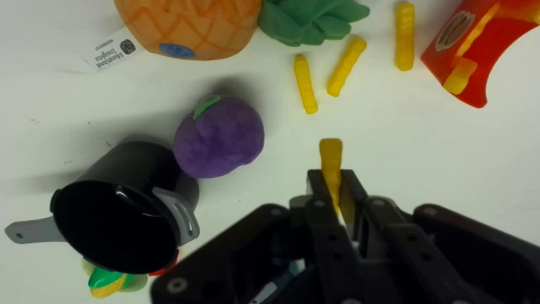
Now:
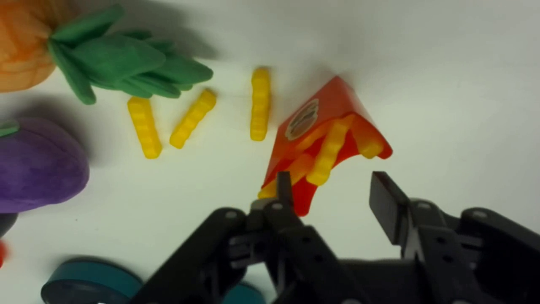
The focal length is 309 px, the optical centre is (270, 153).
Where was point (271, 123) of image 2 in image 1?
[416, 52]
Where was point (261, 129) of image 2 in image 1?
[409, 57]
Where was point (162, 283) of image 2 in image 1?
on the gripper
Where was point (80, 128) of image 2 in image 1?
[251, 102]
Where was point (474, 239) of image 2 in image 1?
on the gripper
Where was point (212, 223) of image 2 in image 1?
on the gripper
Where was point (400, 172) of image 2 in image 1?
out of view
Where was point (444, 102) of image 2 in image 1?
out of view
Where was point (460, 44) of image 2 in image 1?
out of view
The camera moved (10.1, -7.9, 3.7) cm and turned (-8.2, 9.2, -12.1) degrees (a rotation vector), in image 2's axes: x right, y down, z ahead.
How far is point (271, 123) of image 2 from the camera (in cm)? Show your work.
In image 1: (416, 52)
Lens distortion: small
Corrected for the turn = (416, 52) rotated by (8.2, -9.2, 12.1) degrees = (387, 37)
Shift in x = 387 - 271 = 116 px
Pixels from centre = 387 - 270 = 117 px
Depth = (focal length * move right - pixels from centre * move ahead) / shift = (309 * 10.1 - 117 * 3.7) / 116 = (3120.9 - 432.9) / 116 = 2688 / 116 = 23.2 cm
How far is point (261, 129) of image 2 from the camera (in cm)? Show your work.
In image 1: (409, 57)
Lens distortion: small
Corrected for the turn = (409, 57) rotated by (8.2, -9.2, 12.1) degrees = (379, 41)
Shift in x = 379 - 261 = 118 px
Pixels from centre = 379 - 270 = 109 px
Depth = (focal length * move right - pixels from centre * move ahead) / shift = (309 * 10.1 - 109 * 3.7) / 118 = (3120.9 - 403.3) / 118 = 2717.6 / 118 = 23.0 cm
